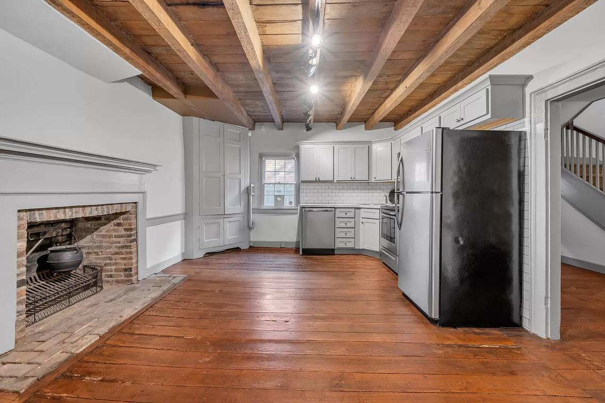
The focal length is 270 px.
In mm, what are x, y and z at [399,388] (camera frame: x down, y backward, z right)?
(1085, -1542, 564)

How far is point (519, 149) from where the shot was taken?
7.35 feet

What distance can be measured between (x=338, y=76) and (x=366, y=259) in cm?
290

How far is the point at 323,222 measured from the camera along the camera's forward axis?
482cm

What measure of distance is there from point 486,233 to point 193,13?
301 centimetres

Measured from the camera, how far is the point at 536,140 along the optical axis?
2098 mm

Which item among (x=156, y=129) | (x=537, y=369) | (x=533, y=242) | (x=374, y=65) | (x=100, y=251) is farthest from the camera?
(x=156, y=129)

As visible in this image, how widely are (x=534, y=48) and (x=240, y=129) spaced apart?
4.30 m

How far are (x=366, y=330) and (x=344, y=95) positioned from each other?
3139 mm

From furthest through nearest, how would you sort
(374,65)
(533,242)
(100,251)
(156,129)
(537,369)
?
1. (156,129)
2. (100,251)
3. (374,65)
4. (533,242)
5. (537,369)

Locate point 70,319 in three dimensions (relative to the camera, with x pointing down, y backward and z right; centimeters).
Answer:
(99, -224, -195)

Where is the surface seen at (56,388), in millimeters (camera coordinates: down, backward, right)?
(1066, -1515, -1400)

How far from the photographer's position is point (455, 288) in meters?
2.28

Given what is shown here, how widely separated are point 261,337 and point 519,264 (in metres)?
2.23

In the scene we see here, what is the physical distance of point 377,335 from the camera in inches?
83.2

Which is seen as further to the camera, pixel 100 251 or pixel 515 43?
pixel 100 251

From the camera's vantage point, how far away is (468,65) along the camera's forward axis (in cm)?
293

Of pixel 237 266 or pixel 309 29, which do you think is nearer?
pixel 309 29

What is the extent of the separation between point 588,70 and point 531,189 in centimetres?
85

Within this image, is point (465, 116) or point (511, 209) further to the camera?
point (465, 116)

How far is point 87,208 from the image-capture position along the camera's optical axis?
99.6 inches

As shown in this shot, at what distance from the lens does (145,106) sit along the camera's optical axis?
3.45 metres

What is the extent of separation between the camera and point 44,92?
86.1 inches
